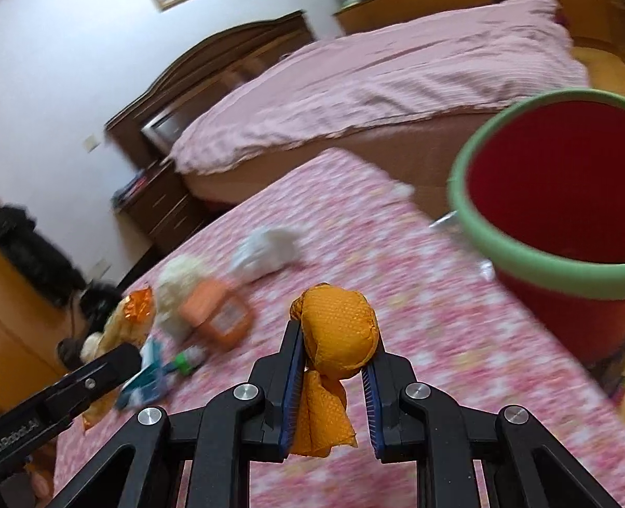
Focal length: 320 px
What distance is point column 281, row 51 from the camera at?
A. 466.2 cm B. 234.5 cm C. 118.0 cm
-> B
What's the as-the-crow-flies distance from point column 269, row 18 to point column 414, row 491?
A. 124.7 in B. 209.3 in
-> A
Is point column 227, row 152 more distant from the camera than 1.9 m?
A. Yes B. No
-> B
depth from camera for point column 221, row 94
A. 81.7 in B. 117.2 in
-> A
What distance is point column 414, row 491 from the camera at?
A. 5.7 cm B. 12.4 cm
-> B
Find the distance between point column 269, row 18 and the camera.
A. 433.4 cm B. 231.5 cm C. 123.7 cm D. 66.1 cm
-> B
